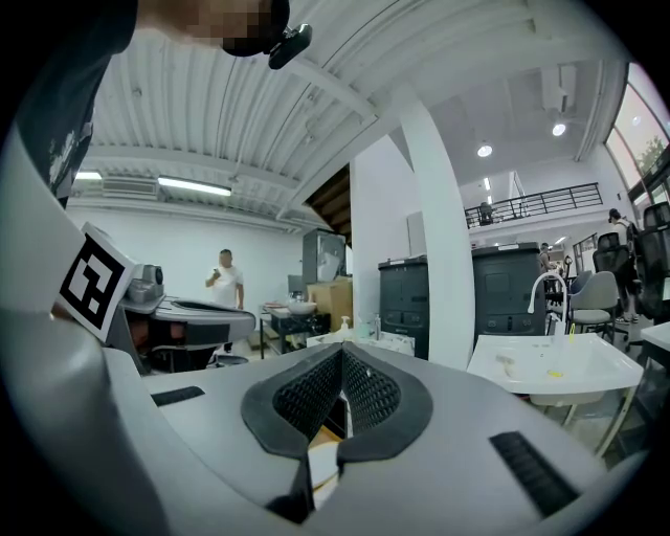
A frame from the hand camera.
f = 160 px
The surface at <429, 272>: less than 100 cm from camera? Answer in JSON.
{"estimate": true}
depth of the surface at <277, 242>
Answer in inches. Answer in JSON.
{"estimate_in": 145.8}
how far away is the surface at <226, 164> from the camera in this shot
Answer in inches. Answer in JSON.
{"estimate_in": 65.8}
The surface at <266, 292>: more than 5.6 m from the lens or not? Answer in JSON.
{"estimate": false}
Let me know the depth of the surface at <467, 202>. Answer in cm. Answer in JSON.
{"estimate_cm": 477.8}
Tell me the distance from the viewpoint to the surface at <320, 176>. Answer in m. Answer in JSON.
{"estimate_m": 2.029}
